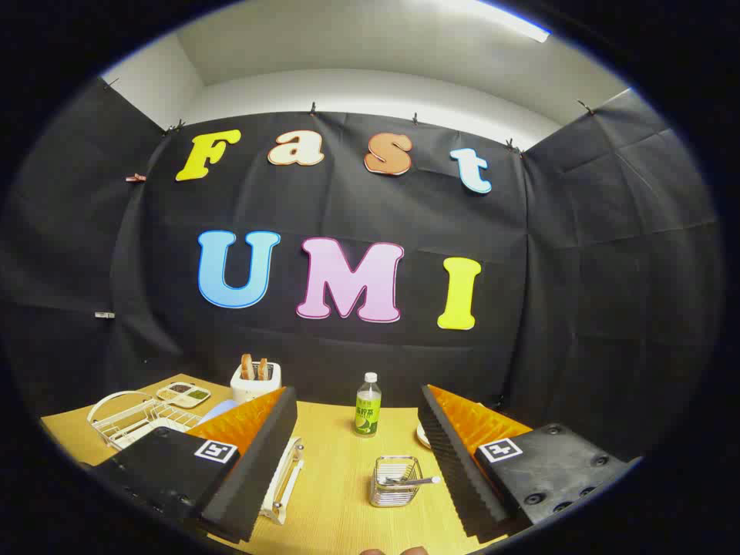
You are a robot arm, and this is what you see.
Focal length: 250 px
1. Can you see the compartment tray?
yes
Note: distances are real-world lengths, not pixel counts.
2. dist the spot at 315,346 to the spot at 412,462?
roughly 20.4 inches
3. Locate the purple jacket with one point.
This image doesn't seem to have a purple jacket in it.
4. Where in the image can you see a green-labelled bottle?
368,405
